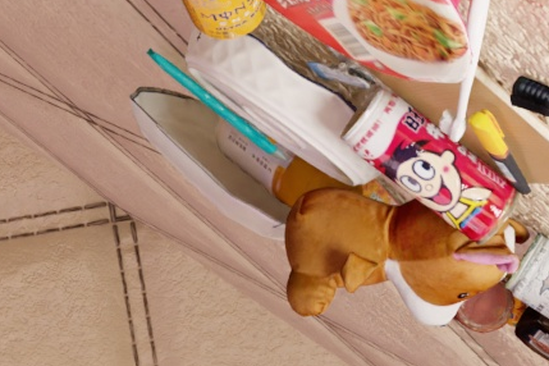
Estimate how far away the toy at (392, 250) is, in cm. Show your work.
Edges: (285, 248), (517, 265)
Real size ≈ 19.1 cm
Apparent size = √((517 − 285)² + (265 − 248)²) = 233 px
Focal length ≈ 1170 px
Distance from the camera = focal length × real size / apparent size = 1170 × 19.1 / 233 = 95.9 cm
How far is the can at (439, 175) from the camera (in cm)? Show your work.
Edges: (358, 112), (504, 222)
Real size ≈ 13.6 cm
Apparent size = √((504 − 358)² + (222 − 112)²) = 183 px
Distance from the camera = focal length × real size / apparent size = 1170 × 13.6 / 183 = 87.0 cm
